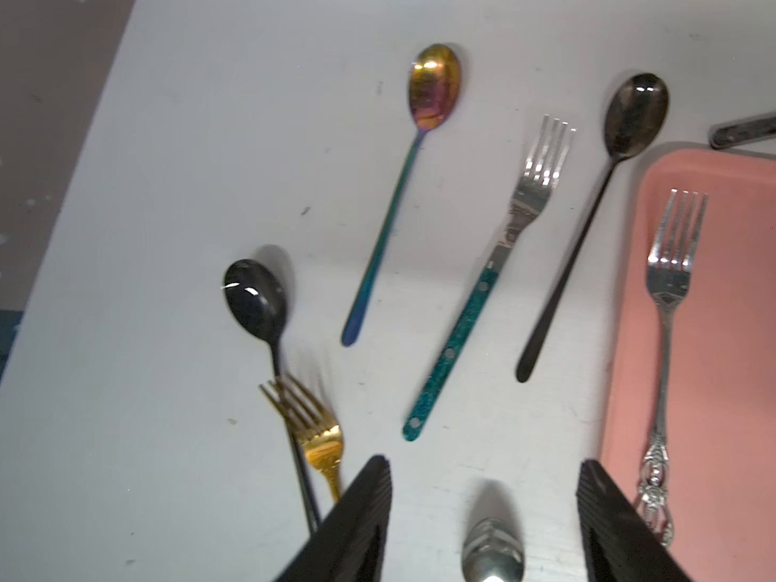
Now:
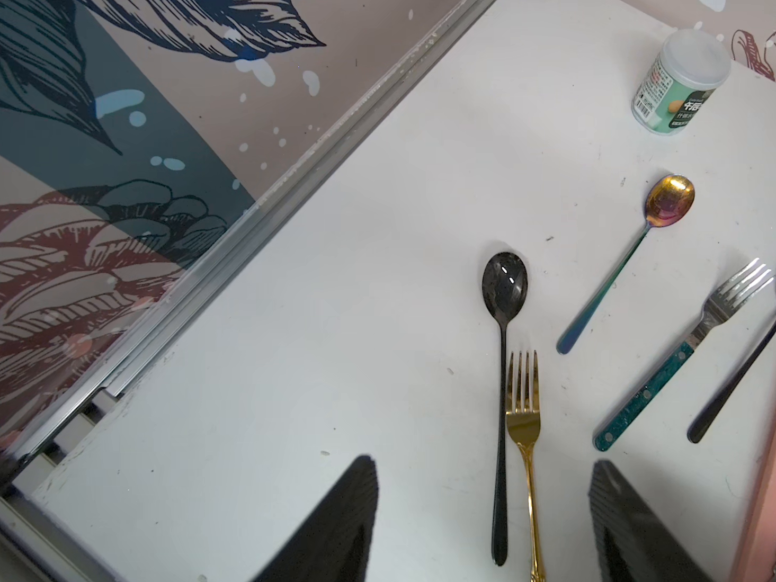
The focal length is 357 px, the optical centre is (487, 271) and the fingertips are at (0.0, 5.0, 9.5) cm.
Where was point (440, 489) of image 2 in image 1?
[254, 549]
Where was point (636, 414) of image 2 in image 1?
[442, 382]
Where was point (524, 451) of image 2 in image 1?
[329, 475]
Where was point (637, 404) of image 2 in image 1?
[441, 371]
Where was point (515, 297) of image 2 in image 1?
[266, 311]
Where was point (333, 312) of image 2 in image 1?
[93, 410]
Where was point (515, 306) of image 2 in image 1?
[272, 319]
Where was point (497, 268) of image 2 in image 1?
[230, 286]
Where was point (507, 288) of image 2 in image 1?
[254, 304]
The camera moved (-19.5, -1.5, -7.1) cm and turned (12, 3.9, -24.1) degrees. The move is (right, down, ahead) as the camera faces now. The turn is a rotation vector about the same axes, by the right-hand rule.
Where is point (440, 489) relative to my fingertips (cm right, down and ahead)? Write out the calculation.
Same point in image 1: (254, 549)
Lens distortion: small
Corrected for the turn = (254, 549) rotated by (-12, -3.9, 24.1) degrees = (31, 547)
Shift in x = 31 - 440 = -409 px
Pixels from centre = 31 - 487 = -456 px
Depth = (focal length * move right - pixels from centre * move ahead) / shift = (357 * (-19.5) - (-456) * (-7.1)) / (-409) = (-6961.5 - 3237.6) / (-409) = -10199.1 / (-409) = 24.9 cm
Right of the camera ≈ -3.2 cm
Down from the camera ≈ 14.3 cm
From the fingertips = (right, down, depth) - fingertips = (-3.2, 14.3, 24.9) - (0.0, 5.0, 9.5) = (-3.2, 9.3, 15.4) cm
Is that point where the fingertips would close? no
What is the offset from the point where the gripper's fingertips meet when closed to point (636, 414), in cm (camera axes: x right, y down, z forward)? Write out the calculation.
Same point in image 1: (442, 382)
Lens distortion: small
Corrected for the turn = (442, 382) rotated by (-12, -3.9, 24.1) degrees = (350, 434)
Shift in x = 350 - 636 = -286 px
Pixels from centre = 350 - 487 = -137 px
Depth = (focal length * move right - pixels from centre * move ahead) / shift = (357 * (-19.5) - (-137) * (-7.1)) / (-286) = (-6961.5 - 972.7) / (-286) = -7934.2 / (-286) = 27.7 cm
Right of the camera ≈ 11.6 cm
Down from the camera ≈ 10.4 cm
From the fingertips = (right, down, depth) - fingertips = (11.6, 10.4, 27.7) - (0.0, 5.0, 9.5) = (11.6, 5.4, 18.2) cm
Is that point where the fingertips would close? no
